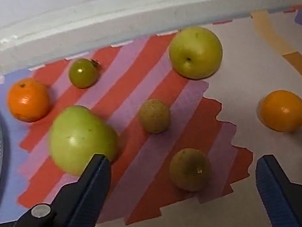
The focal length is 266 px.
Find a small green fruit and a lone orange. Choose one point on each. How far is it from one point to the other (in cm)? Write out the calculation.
Small green fruit: at (84, 72), depth ≈ 24.2 cm
Lone orange: at (283, 109), depth ≈ 19.4 cm
Offset in the image plane ≈ 17.5 cm
Depth offset = 24.2 - 19.4 = 4.8 cm
Straight-line distance = √(offset in the image plane² + depth offset²) = √(17.5² + 4.8²) = 18.1 cm
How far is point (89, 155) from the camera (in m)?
0.161
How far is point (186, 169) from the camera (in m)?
0.163
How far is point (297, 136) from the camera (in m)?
0.204
